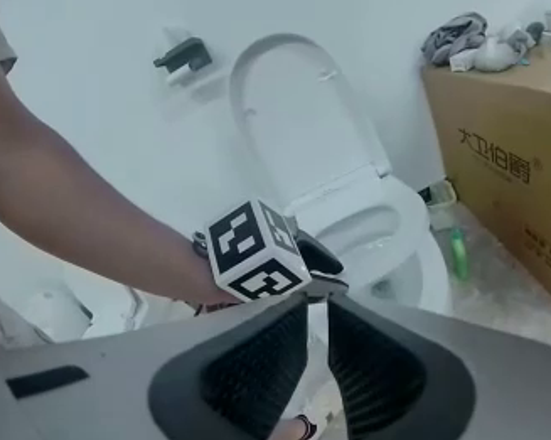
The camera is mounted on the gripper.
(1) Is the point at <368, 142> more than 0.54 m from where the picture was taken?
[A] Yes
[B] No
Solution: A
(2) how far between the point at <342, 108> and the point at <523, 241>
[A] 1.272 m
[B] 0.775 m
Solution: B
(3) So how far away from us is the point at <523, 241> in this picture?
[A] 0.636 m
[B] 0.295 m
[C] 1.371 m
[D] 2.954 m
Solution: A
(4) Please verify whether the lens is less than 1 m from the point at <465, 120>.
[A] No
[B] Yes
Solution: B
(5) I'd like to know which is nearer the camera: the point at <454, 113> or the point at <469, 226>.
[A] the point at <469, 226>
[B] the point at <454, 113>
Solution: B
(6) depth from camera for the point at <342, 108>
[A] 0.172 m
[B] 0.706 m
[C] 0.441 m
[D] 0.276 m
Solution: B
